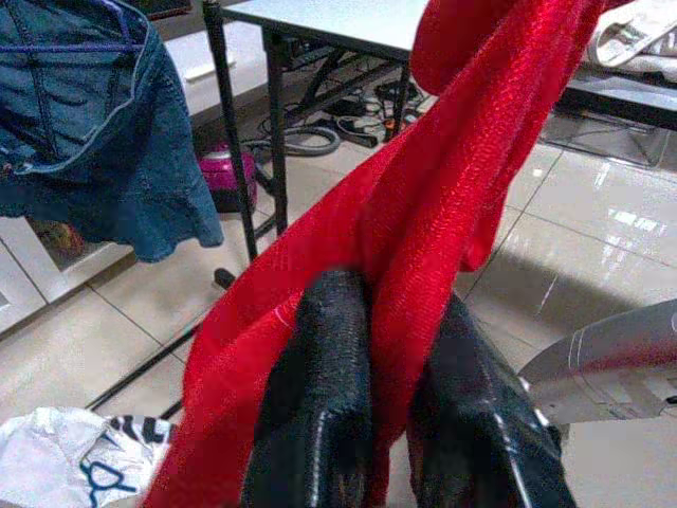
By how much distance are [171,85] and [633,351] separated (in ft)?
1.884

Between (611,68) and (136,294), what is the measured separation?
1.023 m

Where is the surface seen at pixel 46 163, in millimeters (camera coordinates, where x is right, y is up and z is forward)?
(-408, 125, 580)

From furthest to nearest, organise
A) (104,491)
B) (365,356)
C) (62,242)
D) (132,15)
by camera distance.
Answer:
(62,242) > (104,491) > (132,15) > (365,356)

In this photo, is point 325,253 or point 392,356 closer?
point 392,356

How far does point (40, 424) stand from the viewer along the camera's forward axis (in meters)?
0.786

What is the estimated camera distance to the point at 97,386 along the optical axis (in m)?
0.877

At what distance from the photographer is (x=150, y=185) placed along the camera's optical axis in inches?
25.00

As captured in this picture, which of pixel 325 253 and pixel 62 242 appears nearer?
pixel 325 253

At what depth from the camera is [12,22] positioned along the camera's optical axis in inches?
19.04

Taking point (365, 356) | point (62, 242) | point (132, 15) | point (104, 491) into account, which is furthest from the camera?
point (62, 242)

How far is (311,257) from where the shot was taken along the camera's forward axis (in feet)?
0.392

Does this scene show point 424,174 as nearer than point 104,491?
Yes

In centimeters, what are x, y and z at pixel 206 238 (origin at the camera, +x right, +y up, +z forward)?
(-23.0, 2.6, 71.8)

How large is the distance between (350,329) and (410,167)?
0.028m

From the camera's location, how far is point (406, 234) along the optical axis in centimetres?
6.8

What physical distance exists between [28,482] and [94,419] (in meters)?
0.139

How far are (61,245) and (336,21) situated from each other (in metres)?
0.823

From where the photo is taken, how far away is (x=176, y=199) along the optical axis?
0.650m

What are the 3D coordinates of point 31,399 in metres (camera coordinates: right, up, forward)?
(-0.631, -0.292, 0.855)

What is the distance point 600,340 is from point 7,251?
3.540 ft

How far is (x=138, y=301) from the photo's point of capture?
1.016 metres

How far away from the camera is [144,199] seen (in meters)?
0.652
